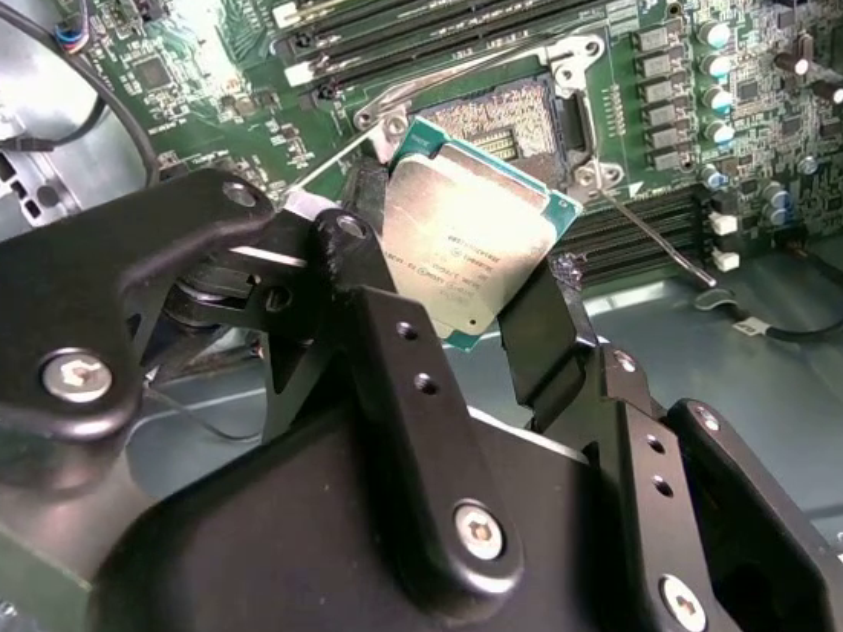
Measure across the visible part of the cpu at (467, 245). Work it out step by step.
Physical span ≈ 4.0 cm
Edges: (386, 199), (526, 279)
Span in pixels = sqrt((526 - 386)^2 + (279 - 199)^2) = 161 px
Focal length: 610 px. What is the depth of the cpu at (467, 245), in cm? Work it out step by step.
Depth = focal length * physical span / span in pixels = 610 * 4.0 / 161 = 15.2 cm
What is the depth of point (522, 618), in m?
0.063
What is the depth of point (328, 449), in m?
0.073
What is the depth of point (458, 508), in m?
0.065
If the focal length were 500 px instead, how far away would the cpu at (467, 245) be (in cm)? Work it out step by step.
Depth = focal length * physical span / span in pixels = 500 * 4.0 / 161 = 12.4 cm
